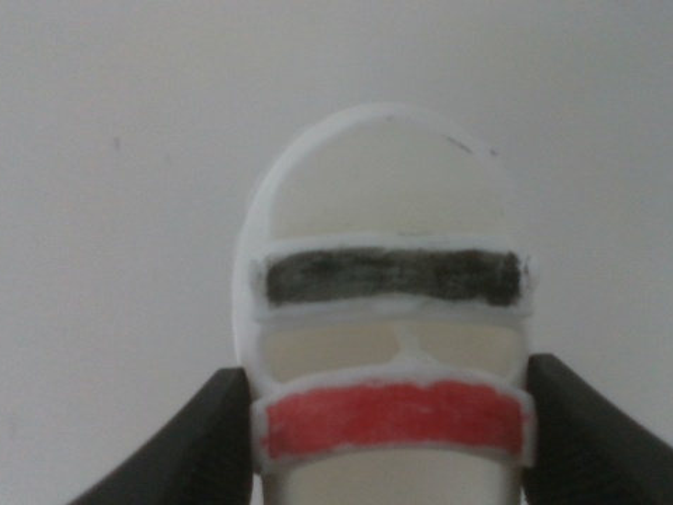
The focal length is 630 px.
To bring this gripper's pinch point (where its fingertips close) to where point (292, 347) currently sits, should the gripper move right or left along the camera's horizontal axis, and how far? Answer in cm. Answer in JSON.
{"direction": "left", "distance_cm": 1.9}

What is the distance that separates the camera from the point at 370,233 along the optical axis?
100 millimetres

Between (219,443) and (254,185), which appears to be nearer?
(219,443)

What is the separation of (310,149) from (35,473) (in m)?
0.14

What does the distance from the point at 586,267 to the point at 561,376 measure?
93 mm

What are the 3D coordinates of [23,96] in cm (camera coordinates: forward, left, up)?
(18.1, 8.6, 4.3)

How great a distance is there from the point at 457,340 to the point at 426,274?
12 millimetres

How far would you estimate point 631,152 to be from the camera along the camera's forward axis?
0.18m

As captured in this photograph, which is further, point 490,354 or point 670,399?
point 670,399

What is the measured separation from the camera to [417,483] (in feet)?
0.31

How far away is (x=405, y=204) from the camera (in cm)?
10.4

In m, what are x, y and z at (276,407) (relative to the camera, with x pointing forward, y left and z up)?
(0.098, 0.009, -0.024)

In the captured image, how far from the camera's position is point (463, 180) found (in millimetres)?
108

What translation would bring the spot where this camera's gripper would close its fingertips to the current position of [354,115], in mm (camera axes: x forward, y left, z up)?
(63, 7, 68)

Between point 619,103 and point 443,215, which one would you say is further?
point 619,103

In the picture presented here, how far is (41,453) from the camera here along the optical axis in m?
0.19

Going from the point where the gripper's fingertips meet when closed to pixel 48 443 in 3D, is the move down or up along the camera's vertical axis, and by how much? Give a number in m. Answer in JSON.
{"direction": "down", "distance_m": 0.026}

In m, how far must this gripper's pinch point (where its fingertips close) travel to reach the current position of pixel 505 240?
0.09

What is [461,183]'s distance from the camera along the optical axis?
0.11 metres

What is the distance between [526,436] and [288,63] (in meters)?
0.12

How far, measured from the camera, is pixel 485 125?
0.602ft

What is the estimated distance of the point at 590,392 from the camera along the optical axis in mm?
100

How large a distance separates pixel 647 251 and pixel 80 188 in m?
0.17

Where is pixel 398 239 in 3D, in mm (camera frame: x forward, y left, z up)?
(99, -10, 2)
